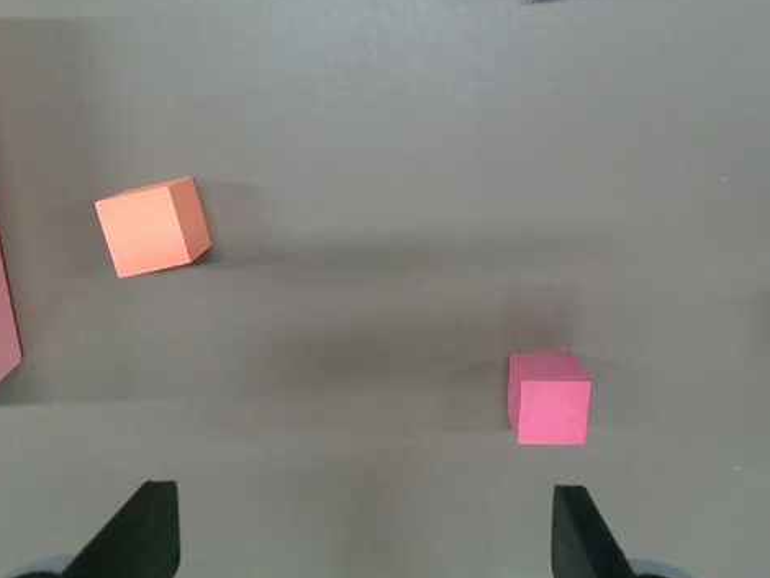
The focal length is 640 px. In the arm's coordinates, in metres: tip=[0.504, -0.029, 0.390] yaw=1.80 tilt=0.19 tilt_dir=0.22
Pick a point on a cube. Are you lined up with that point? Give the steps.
Cube: at (153, 226)
Where the gripper would land: (395, 206)
Error right in the picture ≈ -0.184 m
Error up in the picture ≈ 0.002 m
Picture right, in the arm's axes = (cos(yaw), sin(yaw)) = (cos(1.80), sin(1.80)) = (-0.227, 0.974)
Picture up, in the arm's axes = (-sin(yaw), cos(yaw)) = (-0.974, -0.227)
Move = error right × picture right + error up × picture up = -0.184 × (-0.227, 0.974) + 0.002 × (-0.974, -0.227) = (0.040, -0.180) m
New position = tip + move = (0.504, -0.029) + (0.040, -0.180) = (0.544, -0.209) m
Distance to move = √(0.040² + (-0.180)²) = 0.184 m
Lined up (within 0.02 m)? 0.184 ≥ 0.02, so no
